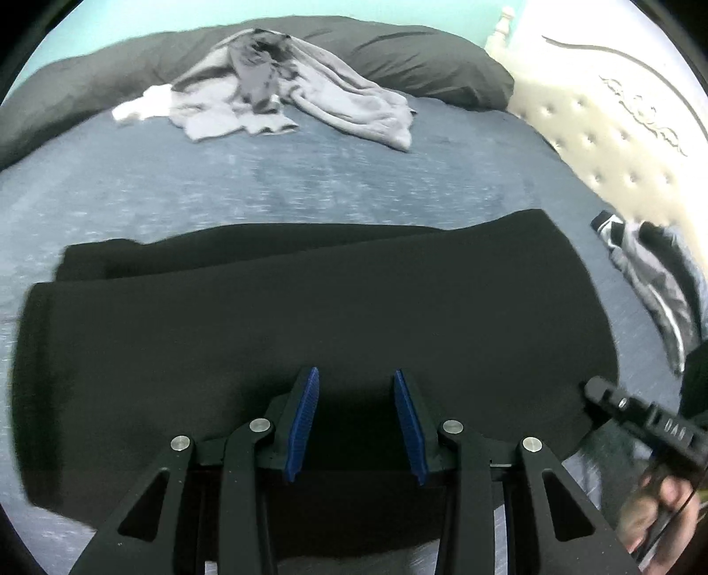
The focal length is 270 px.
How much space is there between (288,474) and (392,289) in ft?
0.35

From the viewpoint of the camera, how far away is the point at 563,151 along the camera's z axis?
0.64 metres

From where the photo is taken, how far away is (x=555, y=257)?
0.19 meters

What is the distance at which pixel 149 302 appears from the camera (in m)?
0.10

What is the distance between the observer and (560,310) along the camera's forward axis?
17.0 cm

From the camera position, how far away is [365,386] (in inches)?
4.65

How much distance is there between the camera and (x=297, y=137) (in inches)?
12.58

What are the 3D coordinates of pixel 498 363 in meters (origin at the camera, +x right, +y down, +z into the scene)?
(0.082, 0.037, 0.140)

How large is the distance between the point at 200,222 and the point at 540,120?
1105 mm

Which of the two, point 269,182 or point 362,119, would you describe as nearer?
point 269,182

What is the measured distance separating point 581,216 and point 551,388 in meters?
0.53

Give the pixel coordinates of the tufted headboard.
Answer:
[610,132]

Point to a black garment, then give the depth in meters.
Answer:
(309, 319), 0.126 meters

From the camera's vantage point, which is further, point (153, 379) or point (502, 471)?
point (153, 379)

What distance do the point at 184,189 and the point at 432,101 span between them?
741 millimetres

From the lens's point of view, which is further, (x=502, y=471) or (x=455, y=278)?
(x=455, y=278)

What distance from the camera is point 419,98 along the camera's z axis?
61.1cm

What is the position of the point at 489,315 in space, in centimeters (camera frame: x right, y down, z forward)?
(8.2, 0.9, 15.3)

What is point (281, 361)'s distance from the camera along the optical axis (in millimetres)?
112

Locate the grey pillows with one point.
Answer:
[398,48]

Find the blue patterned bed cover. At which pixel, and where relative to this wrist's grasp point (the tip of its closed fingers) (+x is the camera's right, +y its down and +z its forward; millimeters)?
(275,176), offset (-84, -162, 123)
